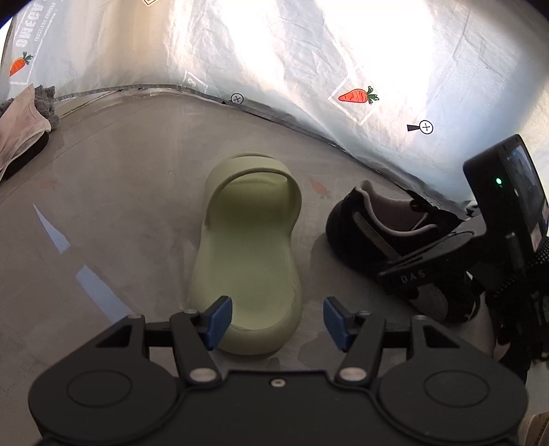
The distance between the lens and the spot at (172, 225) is 276 millimeters.
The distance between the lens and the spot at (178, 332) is 80 millimeters.
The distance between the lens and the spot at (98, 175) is 298 millimeters.
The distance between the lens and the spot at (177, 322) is 87 millimeters.
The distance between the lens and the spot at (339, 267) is 294 millimeters.
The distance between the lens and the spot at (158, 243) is 256 millimeters.
